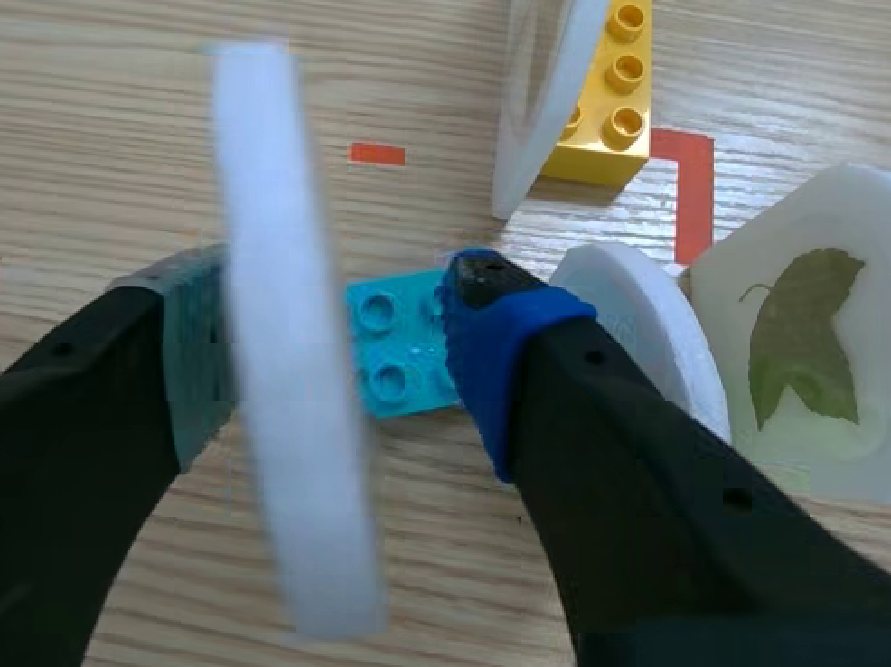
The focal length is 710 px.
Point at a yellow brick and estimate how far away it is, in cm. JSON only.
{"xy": [604, 147], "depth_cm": 18.8}
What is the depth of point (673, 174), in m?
0.208
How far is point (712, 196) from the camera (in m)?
0.207
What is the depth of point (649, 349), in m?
0.105
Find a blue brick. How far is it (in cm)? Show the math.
Position in the image: (394, 311)
Opposite edges: (393, 277), (411, 413)
Span in the image = √((411 - 393)² + (413 - 277)²) = 137 px
True span ≈ 3.2 cm
Depth = focal length · true span / span in the image = 710 · 3.2 / 137 = 16.6 cm
